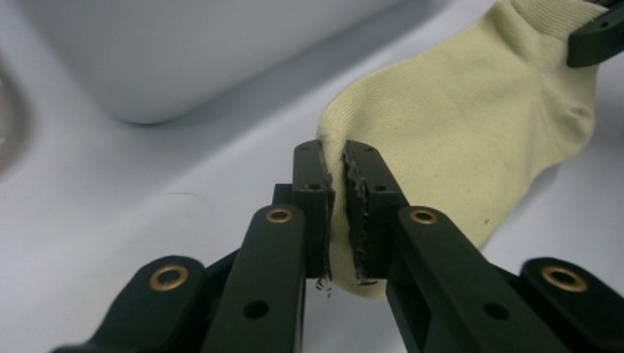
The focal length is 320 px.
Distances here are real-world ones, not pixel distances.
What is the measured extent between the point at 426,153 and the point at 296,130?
7.7 centimetres

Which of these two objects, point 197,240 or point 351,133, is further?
point 197,240

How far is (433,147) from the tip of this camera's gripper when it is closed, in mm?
48

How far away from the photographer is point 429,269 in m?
0.060

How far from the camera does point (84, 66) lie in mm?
147

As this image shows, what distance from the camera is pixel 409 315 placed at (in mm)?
72

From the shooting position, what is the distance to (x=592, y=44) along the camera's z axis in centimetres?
15.0

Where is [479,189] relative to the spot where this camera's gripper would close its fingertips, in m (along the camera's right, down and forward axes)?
(0.058, -0.003, 0.015)

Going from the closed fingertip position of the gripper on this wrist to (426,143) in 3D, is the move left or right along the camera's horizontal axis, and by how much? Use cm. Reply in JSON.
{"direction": "right", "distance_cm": 3.7}

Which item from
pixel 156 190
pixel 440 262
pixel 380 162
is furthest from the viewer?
pixel 156 190

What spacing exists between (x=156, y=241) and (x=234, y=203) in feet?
0.121

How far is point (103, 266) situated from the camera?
0.129m

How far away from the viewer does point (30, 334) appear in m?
0.114

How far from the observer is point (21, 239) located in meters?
0.128

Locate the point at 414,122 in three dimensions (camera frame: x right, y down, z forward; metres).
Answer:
(0.042, -0.022, 0.132)

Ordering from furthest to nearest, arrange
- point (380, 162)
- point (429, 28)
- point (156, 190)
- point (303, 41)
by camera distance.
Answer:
point (429, 28), point (303, 41), point (156, 190), point (380, 162)

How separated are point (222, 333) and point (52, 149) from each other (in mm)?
153

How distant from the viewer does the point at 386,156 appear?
122 millimetres

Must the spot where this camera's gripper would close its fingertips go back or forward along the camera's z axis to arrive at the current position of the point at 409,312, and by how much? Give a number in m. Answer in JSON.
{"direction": "back", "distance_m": 0.041}

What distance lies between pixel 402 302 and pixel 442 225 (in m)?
0.021

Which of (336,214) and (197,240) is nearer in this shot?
(336,214)

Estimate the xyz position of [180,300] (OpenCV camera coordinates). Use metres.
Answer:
(-0.023, 0.021, 0.055)

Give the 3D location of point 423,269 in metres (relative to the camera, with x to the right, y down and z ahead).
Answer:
(0.022, 0.018, 0.062)

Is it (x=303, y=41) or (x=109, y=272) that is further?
(x=303, y=41)

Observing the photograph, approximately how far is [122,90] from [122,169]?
3.7cm

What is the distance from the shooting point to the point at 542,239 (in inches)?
6.95

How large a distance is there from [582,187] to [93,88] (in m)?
0.289
